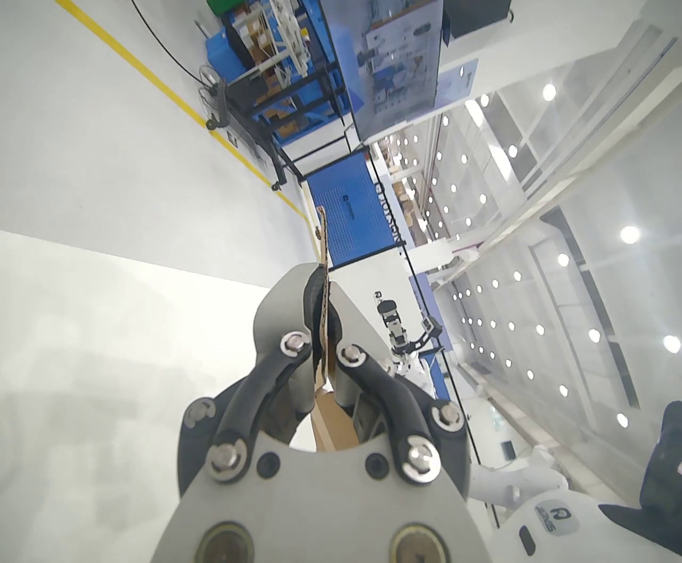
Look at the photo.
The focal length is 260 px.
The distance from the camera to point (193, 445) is 63 mm.
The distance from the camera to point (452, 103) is 3077 mm.
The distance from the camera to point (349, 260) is 3626 mm.
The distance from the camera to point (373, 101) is 2223 mm.
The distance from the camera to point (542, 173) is 3532 mm.
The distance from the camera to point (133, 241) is 1000 mm.
